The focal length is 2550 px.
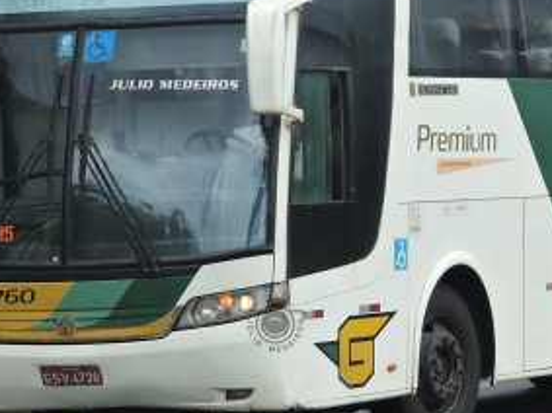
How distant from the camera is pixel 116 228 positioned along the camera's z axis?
559 inches

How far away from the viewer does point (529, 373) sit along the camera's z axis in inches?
650

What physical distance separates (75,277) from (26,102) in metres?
1.09

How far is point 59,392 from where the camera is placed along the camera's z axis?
14269 mm

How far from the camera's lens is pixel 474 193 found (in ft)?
52.4

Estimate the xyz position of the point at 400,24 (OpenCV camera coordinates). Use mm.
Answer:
(742, -1085, 15138)

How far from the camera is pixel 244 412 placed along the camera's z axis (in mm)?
14078

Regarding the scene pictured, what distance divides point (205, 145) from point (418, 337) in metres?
1.93

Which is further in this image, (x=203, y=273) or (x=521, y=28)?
(x=521, y=28)

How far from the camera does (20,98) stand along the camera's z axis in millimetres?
14589

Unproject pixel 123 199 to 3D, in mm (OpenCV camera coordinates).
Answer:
(-841, -38, 14175)

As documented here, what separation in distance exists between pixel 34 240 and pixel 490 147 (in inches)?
130

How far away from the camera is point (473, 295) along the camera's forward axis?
1609 cm

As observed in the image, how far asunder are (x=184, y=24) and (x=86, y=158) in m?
0.93

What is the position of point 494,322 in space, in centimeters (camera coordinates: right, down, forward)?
(138, 73, 1609)

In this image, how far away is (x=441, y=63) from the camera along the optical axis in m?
15.6

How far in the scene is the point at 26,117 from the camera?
14.5m

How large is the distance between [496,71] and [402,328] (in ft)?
6.94

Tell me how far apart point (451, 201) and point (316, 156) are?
4.93ft

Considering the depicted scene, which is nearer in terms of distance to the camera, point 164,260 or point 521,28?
point 164,260
